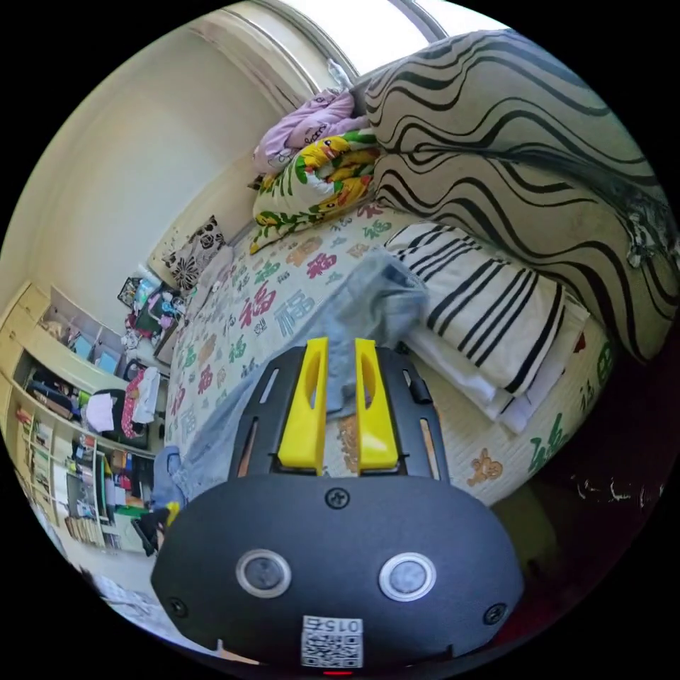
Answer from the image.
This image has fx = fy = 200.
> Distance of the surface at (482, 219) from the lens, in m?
about 0.34 m
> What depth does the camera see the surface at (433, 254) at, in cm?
about 30 cm
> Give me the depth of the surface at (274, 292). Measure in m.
about 0.70 m
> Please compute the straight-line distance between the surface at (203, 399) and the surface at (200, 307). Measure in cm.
about 85 cm
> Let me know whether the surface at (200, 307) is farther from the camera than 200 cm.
no
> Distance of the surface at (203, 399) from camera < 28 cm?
no
